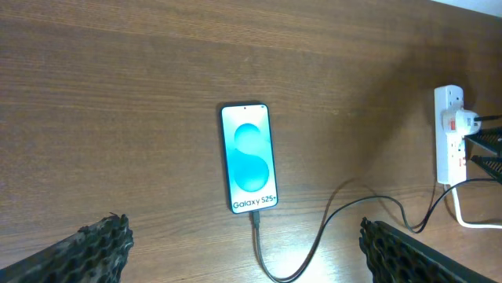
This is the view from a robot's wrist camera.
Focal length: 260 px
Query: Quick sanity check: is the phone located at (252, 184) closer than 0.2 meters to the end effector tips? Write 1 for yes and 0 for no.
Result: 0
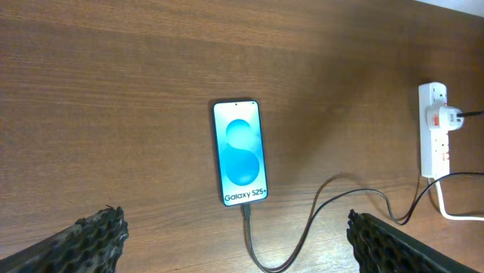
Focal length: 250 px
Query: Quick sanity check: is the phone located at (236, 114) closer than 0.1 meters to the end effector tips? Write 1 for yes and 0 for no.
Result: 0
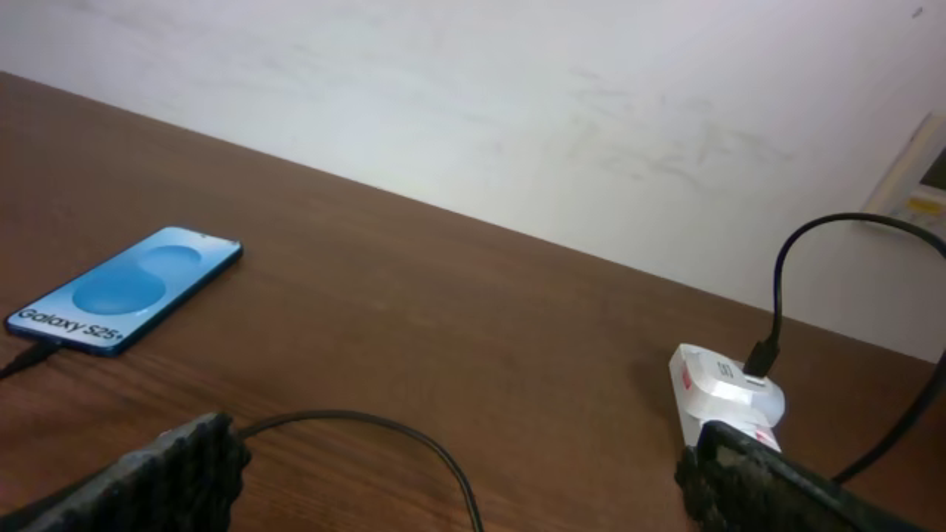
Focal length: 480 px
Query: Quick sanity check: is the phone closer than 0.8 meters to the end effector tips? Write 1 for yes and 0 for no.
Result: 1
